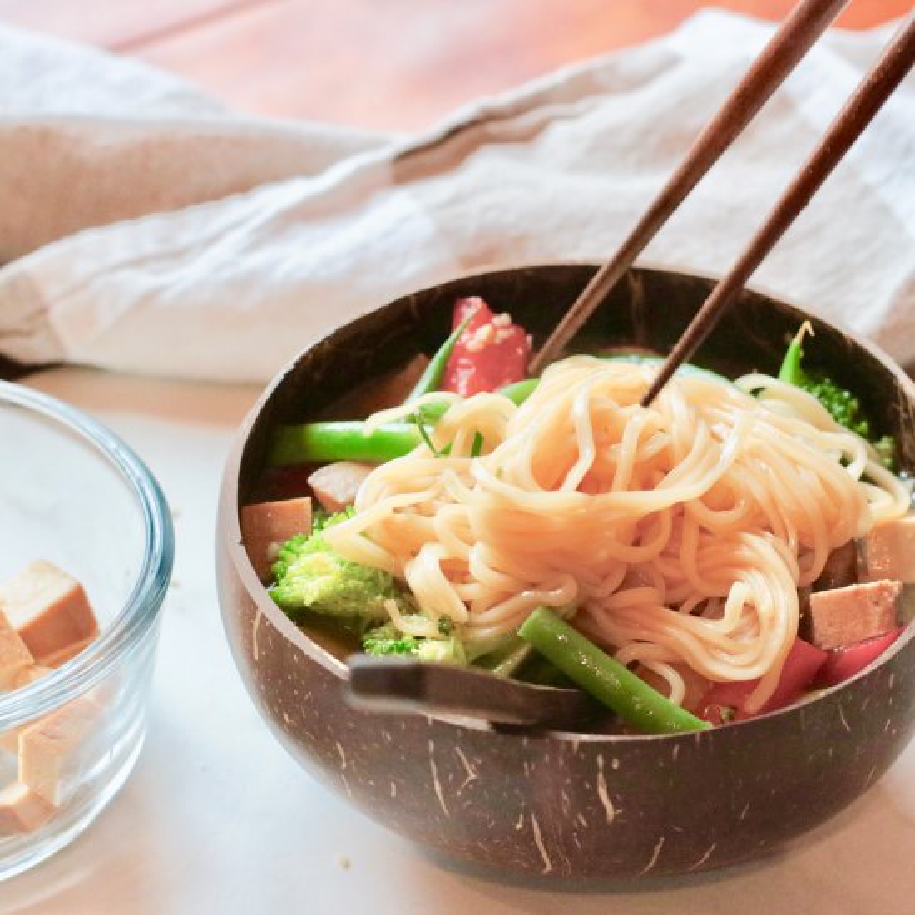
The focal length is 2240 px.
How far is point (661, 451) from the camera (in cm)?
42.5
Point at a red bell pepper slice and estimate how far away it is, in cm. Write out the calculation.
Position in the image: (784, 691)
Endpoints: (701, 717), (827, 656)
Apparent size = sqrt((827 - 701)**2 + (717 - 656)**2) = 140 px
Real size ~ 2.5 cm
Depth = focal length * real size / apparent size = 2240 * 2.5 / 140 = 40.0 cm
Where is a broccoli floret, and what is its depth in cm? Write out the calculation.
Position in the image: (832, 396)
Endpoints: (787, 350), (894, 464)
Apparent size = sqrt((894 - 787)**2 + (464 - 350)**2) = 156 px
Real size ~ 3.2 cm
Depth = focal length * real size / apparent size = 2240 * 3.2 / 156 = 45.9 cm
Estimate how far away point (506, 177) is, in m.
0.580
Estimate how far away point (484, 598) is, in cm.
41.1
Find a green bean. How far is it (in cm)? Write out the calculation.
Position in the image: (356, 438)
Endpoints: (267, 458), (533, 388)
Apparent size = sqrt((533 - 267)**2 + (458 - 388)**2) = 275 px
Real size ~ 5.5 cm
Depth = focal length * real size / apparent size = 2240 * 5.5 / 275 = 44.8 cm
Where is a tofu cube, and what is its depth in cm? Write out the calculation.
Position in the image: (59, 749)
Endpoints: (35, 792), (89, 697)
Apparent size = sqrt((89 - 35)**2 + (792 - 697)**2) = 109 px
Real size ~ 2.1 cm
Depth = focal length * real size / apparent size = 2240 * 2.1 / 109 = 43.2 cm
